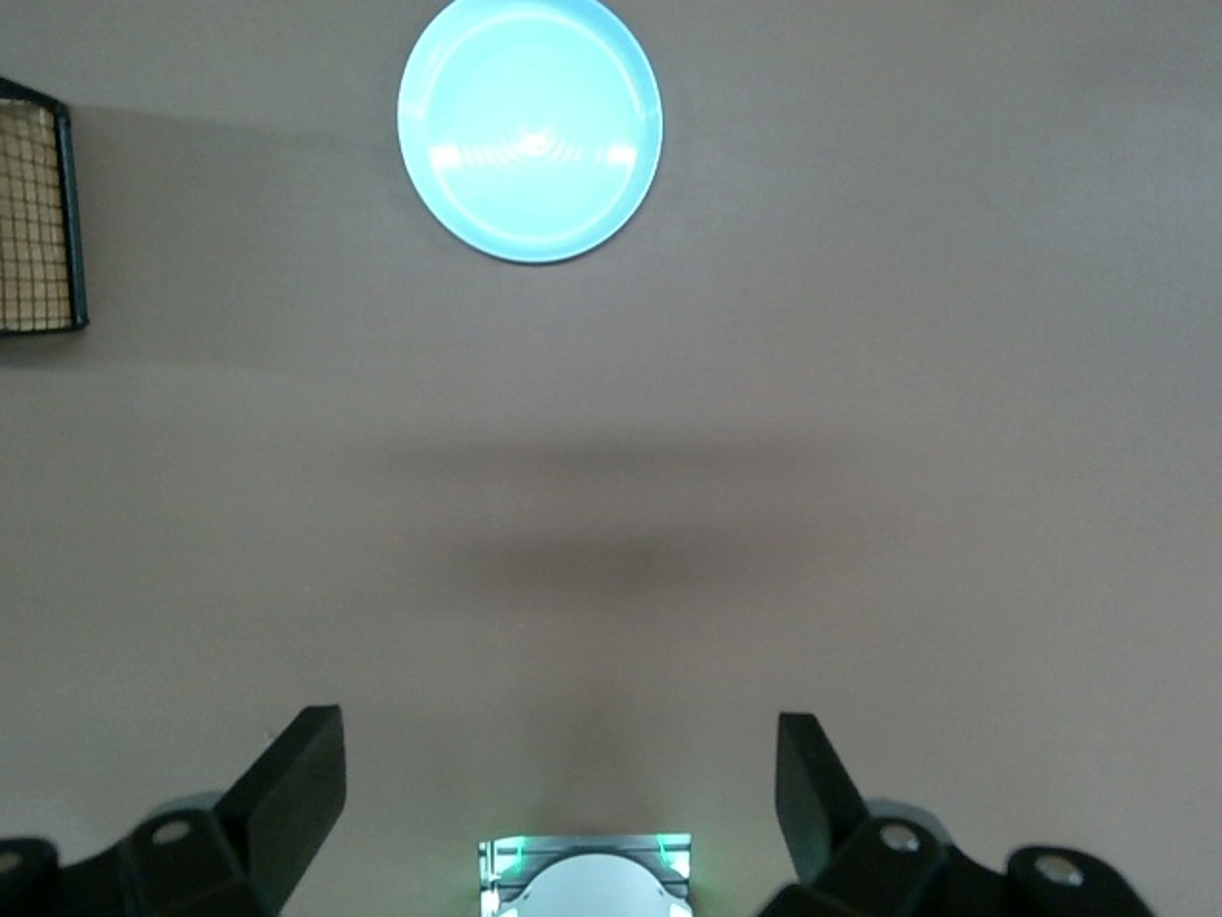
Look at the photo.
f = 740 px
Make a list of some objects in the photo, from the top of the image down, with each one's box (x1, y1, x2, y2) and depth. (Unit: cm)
light blue plate: [397, 0, 663, 264]; 52.8 cm
black wire basket: [0, 78, 88, 336]; 50.3 cm

